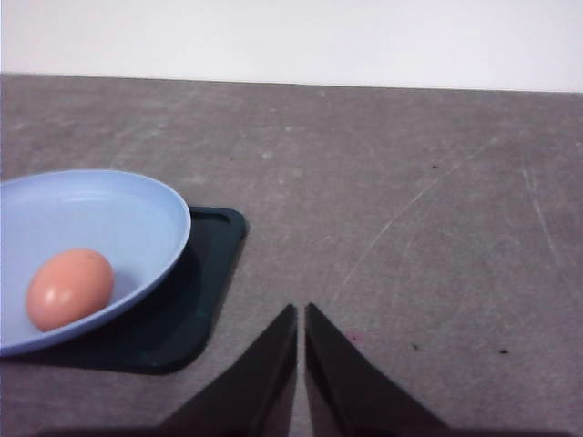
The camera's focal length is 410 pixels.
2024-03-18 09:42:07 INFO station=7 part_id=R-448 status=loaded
1. I want the one farther from the camera, the spot at (542, 260) or the spot at (35, 61).
the spot at (35, 61)
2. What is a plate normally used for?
Serving or holding food.
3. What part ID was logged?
R-448
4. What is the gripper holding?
The gripper isn't holding anything.
5. What distance is the spot at (99, 288) from the camera at? In meters, please.
0.246 m
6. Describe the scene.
A light blue dish with a rounded orange-pink object in it sits on a flat black item at the left. They rest on a worn, dark grey-brown surface with scratches and small marks. Dark gripper tips show at the bottom, and the background is pale.
